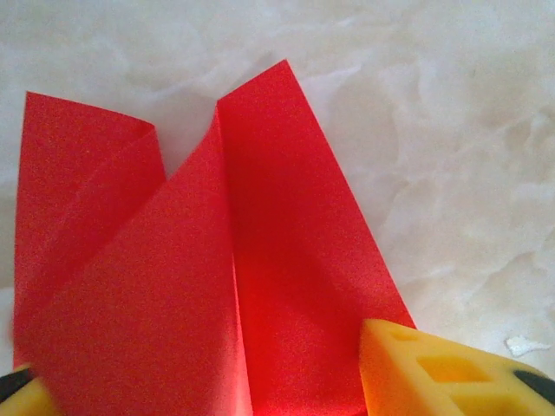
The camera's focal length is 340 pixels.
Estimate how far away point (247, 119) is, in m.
0.09
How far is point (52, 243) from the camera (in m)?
0.09
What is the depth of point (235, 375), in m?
0.09
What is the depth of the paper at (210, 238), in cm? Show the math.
True span ≈ 9.2 cm
Edge pixels: (17, 241), (371, 237)
Apparent span = √((371 − 17)² + (241 − 237)²) = 354 px
Depth = focal length × true span ÷ apparent span = 340 × 9.2 ÷ 354 = 8.8 cm
